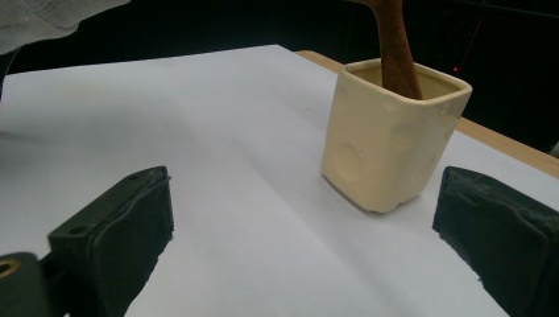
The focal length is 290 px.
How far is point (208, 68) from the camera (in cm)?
51.3
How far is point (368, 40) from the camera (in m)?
1.310
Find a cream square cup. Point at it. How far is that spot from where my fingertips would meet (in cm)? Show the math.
Where the fingertips would meet: pixel (301, 175), depth ≈ 11.2 cm
Cream square cup: pixel (390, 130), depth ≈ 19.9 cm
Ahead = object depth − fingertip depth = 19.9 − 11.2 = 8.7 cm
Right of the fingertips ≈ 6.9 cm
Down from the fingertips ≈ -2.6 cm
Distance = √(ahead² + right² + down²) = √(8.7² + 6.9² + (-2.6)²) = 11.4 cm
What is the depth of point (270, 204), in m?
0.255
